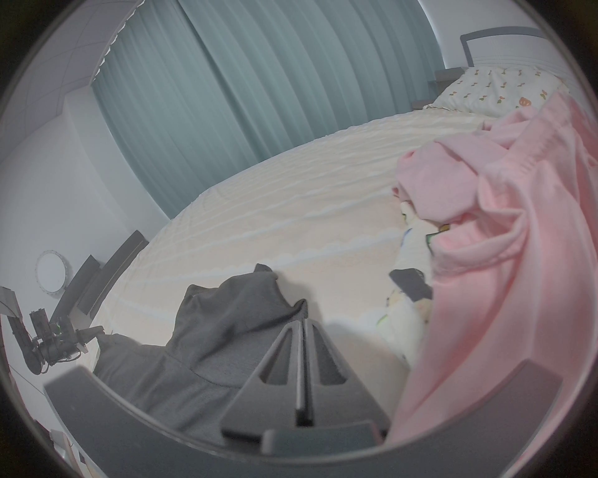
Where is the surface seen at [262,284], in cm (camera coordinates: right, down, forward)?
(-3.0, 3.6, 12.6)

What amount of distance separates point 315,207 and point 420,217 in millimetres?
148

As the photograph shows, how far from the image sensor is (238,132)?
1110 millimetres

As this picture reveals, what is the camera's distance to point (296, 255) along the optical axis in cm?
17.5

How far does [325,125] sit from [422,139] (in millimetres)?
939

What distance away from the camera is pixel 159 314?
0.198m

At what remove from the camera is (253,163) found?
4.161 feet

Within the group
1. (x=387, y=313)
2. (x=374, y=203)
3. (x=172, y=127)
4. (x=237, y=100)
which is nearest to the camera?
(x=387, y=313)

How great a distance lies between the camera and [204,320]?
134mm

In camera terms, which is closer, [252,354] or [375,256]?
[252,354]

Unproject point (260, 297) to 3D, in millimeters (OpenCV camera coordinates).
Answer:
(-30, 46, 120)

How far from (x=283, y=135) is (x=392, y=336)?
1.328 meters

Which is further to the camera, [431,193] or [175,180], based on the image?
[175,180]

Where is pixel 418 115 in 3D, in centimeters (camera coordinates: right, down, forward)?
(52.4, -54.1, 49.4)

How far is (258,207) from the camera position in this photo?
335 mm

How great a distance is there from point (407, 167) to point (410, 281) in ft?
0.379

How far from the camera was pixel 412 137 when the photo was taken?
30.6cm

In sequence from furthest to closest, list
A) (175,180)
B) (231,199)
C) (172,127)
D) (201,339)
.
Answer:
(175,180) > (172,127) > (231,199) > (201,339)

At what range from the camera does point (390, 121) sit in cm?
55.3

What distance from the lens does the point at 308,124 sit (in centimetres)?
101.3

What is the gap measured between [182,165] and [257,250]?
1.812 metres

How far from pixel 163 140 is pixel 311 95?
1.500 metres

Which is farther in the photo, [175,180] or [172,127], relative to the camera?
[175,180]
